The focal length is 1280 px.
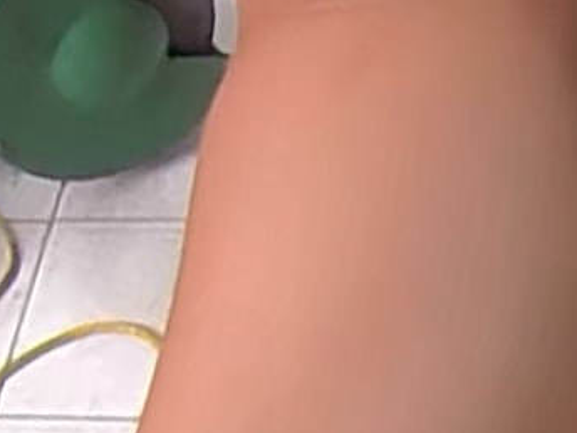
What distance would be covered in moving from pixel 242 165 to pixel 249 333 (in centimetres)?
5.8

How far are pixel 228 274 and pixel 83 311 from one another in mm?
774

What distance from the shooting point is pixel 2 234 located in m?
1.039

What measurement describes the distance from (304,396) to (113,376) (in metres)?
0.763

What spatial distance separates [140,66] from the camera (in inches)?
39.20

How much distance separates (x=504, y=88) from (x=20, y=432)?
0.726 meters

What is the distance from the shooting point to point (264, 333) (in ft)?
0.702

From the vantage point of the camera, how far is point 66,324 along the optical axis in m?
0.987

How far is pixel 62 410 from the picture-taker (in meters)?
0.933

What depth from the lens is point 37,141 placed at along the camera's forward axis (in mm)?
961

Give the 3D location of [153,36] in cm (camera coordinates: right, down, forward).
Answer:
(-10.3, -13.8, 98.7)

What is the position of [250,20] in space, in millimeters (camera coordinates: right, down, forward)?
(-8, -43, 286)

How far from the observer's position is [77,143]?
3.254 feet

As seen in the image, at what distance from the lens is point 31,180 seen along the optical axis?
1070 millimetres

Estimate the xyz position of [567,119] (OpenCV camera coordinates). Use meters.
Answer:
(0.057, -0.020, 0.261)

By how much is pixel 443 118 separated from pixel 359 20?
26mm

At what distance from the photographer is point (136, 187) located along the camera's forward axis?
3.535ft
